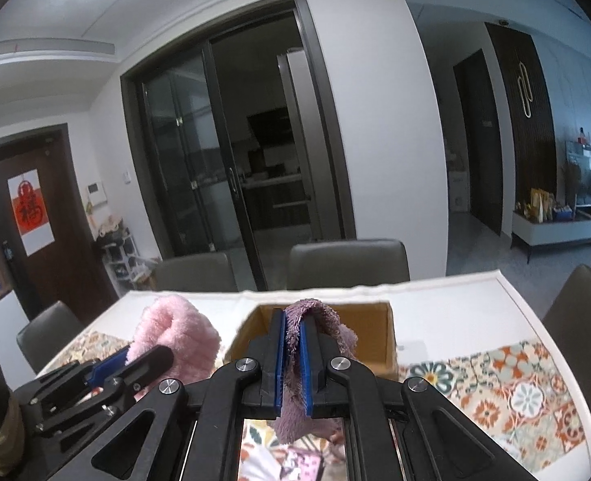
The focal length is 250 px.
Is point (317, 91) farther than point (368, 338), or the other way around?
point (317, 91)

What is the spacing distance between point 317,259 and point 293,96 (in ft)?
4.005

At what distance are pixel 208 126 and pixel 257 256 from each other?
1.001m

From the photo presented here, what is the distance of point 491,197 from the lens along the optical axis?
2253 millimetres

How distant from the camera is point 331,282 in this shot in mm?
731

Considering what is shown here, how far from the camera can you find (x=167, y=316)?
0.489 ft

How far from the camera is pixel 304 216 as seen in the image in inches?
136.69

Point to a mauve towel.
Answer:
(320, 323)

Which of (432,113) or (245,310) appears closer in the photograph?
(245,310)

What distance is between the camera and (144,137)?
1623mm

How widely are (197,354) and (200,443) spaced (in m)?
0.122

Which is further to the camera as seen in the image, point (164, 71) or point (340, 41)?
point (164, 71)

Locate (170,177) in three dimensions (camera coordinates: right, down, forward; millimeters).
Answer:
(-964, -494, 1731)

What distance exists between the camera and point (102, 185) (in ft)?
5.807

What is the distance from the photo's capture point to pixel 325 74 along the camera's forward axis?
1.153 metres

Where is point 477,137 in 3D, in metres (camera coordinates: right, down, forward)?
(2.253, -1.295, 2.308)

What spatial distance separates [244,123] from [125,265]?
2.567 metres

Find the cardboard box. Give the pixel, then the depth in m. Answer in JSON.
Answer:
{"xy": [377, 335], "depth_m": 0.386}

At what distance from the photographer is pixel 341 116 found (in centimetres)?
123.1
